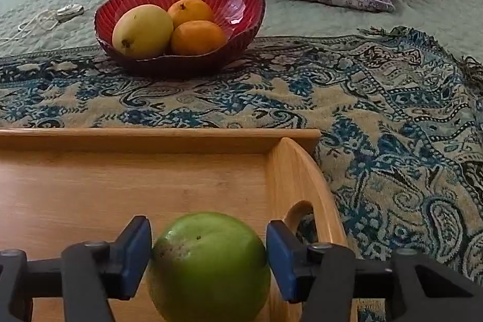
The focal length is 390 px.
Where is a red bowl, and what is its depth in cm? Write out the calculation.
Pixel: (238, 4)
Endpoints: (97, 39), (265, 6)
Size in pixels = √((265 − 97)² + (39 − 6)²) = 171 px
True size ≈ 21.3 cm
Depth = focal length × true size / size in pixels = 390 × 21.3 / 171 = 48.6 cm
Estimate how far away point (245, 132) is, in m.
0.292
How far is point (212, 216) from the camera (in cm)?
15.1
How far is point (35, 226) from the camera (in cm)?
24.0
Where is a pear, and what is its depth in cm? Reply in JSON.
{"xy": [142, 32], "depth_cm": 42.9}
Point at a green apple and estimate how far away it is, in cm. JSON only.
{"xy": [209, 277], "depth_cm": 13.1}
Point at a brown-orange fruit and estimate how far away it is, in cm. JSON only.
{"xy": [197, 37], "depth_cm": 44.7}
